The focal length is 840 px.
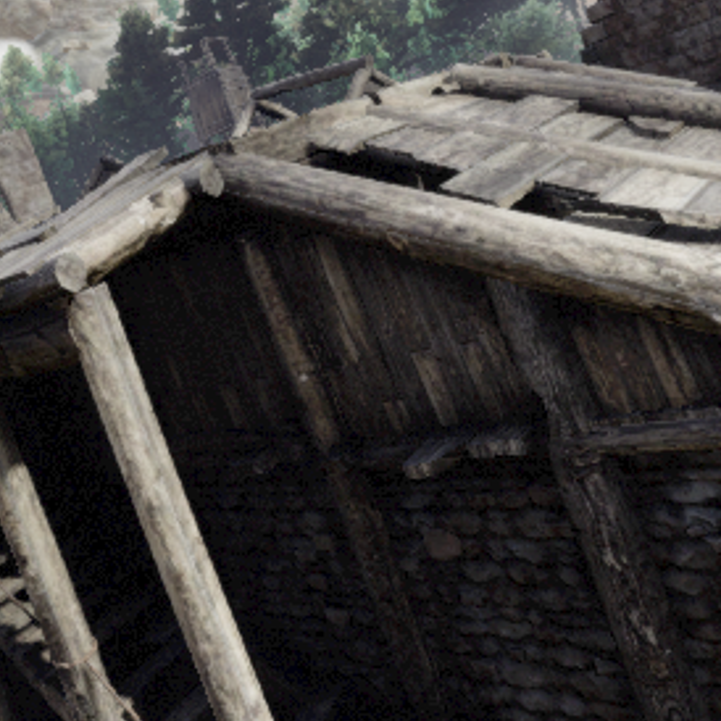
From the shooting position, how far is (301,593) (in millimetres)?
9600

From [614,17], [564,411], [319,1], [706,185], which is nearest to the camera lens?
[564,411]

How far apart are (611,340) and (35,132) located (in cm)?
7138

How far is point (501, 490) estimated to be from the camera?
7796 millimetres

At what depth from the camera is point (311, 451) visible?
346 inches

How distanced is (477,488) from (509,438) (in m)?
1.03

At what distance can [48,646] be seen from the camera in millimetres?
8491

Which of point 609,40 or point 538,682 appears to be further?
point 609,40

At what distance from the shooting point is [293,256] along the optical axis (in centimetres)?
795

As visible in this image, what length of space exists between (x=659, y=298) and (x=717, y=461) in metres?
1.29

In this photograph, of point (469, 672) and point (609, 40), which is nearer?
point (469, 672)

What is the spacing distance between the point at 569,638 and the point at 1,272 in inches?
228

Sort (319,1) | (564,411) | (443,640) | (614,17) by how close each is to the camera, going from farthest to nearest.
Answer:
(319,1)
(614,17)
(443,640)
(564,411)

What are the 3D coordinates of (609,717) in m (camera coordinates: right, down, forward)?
(1.95, 2.91, 7.99)

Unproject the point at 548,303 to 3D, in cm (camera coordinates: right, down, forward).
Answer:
(138, -48, 692)

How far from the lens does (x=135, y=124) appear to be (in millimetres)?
64442

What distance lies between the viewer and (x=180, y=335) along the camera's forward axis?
9169 mm

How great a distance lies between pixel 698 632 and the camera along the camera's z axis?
7.28 m

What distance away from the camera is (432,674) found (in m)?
8.90

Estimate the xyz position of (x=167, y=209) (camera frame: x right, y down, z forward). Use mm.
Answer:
(-1763, -1379, 7343)

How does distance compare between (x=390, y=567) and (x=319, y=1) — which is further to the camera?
(x=319, y=1)

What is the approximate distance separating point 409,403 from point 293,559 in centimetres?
260

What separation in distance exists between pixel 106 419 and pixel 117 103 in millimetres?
63371
